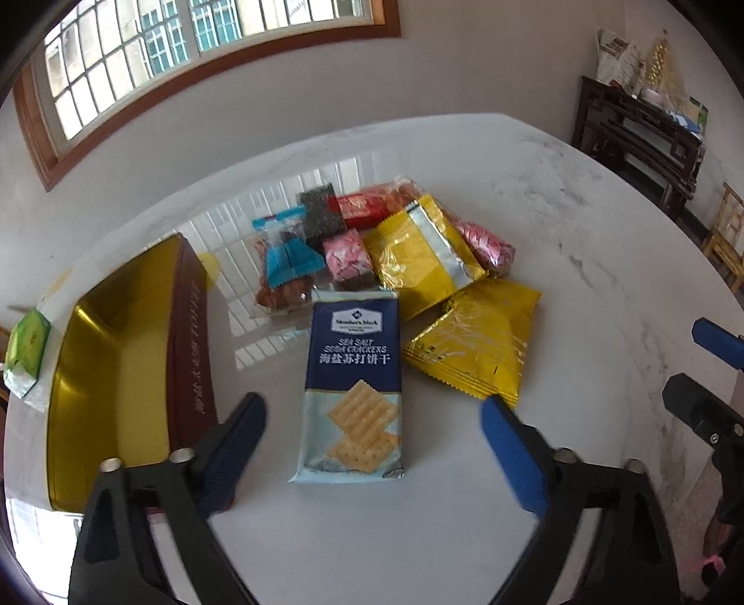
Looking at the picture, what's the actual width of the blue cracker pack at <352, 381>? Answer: 5 centimeters.
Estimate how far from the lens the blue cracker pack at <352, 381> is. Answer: 15 centimeters.
